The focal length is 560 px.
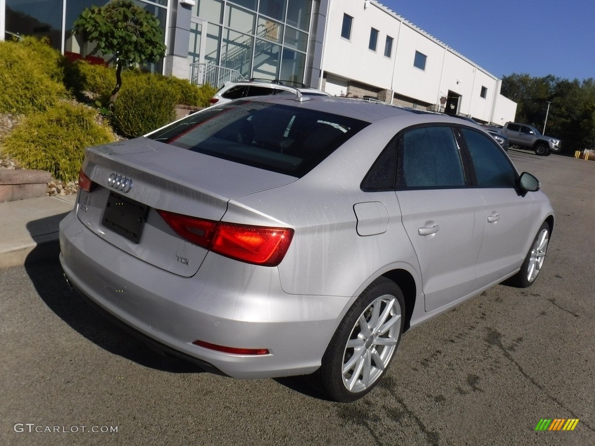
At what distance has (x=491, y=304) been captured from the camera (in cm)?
502

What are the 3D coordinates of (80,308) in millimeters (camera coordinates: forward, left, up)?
(3871, 1507, -595)

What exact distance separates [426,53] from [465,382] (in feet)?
115

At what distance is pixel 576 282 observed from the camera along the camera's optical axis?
601 centimetres

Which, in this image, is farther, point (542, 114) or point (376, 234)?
point (542, 114)

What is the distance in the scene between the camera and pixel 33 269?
448cm

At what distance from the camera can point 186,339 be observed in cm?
253

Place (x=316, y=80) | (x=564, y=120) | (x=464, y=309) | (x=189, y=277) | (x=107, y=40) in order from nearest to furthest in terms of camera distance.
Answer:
(x=189, y=277)
(x=464, y=309)
(x=107, y=40)
(x=316, y=80)
(x=564, y=120)

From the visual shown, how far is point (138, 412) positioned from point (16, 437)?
55 centimetres

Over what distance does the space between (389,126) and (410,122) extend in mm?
262

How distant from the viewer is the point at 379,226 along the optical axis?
9.61 feet

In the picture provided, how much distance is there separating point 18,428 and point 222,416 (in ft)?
3.12

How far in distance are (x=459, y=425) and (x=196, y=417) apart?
142 cm

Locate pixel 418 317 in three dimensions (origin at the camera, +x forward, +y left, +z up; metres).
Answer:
(3.53, -0.76, -0.60)

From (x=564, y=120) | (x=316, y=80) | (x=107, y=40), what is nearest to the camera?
(x=107, y=40)

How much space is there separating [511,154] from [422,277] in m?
30.2

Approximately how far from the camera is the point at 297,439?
276cm

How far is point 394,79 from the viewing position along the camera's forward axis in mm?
32875

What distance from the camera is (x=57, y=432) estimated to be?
2598 mm

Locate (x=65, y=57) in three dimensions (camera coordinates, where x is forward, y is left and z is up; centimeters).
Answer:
(1143, 475, 340)

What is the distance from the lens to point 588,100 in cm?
6488

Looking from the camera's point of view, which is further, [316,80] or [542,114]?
[542,114]

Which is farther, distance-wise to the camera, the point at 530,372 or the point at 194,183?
the point at 530,372
